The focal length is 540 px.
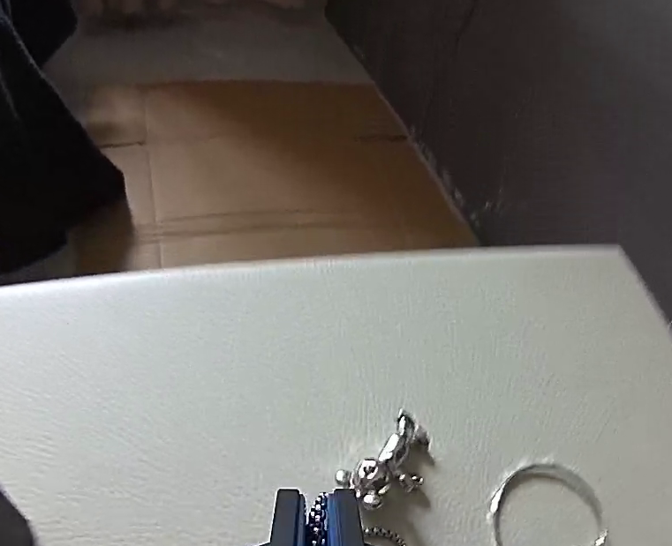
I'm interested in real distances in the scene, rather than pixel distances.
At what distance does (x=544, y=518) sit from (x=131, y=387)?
0.159 m

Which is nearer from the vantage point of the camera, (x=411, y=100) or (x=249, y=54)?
(x=411, y=100)

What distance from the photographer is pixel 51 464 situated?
0.490ft

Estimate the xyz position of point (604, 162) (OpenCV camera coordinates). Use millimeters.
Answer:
(372, -166, 687)

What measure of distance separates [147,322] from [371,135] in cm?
99.8

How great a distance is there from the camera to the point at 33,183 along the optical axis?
0.607m

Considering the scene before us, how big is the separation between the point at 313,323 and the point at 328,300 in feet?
0.046

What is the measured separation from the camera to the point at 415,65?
1121 mm

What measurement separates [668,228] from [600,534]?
0.547 metres

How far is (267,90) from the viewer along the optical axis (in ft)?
3.816

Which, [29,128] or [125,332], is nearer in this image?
[125,332]

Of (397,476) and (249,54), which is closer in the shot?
(397,476)

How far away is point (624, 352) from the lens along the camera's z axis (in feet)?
0.807

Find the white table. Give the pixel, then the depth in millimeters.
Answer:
(132, 386), 176 millimeters

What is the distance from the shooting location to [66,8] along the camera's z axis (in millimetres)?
827

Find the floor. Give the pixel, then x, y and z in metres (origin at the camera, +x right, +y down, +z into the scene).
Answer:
(263, 165), at (-0.130, -0.199, 0.980)

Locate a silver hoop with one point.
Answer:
(548, 528)

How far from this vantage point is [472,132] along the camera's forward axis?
0.966 meters

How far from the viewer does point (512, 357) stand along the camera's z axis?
0.226m

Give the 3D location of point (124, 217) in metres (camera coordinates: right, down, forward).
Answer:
(-0.333, -0.097, 0.819)
